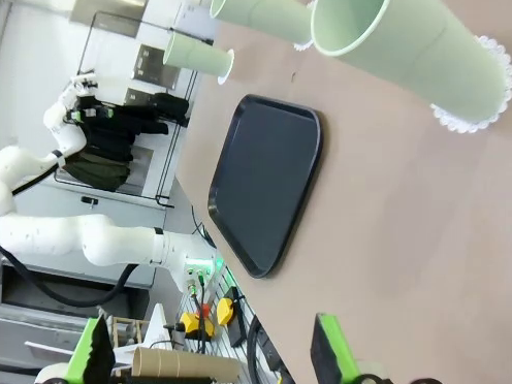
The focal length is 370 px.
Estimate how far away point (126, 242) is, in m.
1.01
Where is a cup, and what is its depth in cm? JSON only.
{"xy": [378, 20], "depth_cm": 17.3}
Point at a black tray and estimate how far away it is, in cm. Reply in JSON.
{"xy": [273, 147], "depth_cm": 60.1}
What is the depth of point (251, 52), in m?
0.76
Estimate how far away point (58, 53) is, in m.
3.69
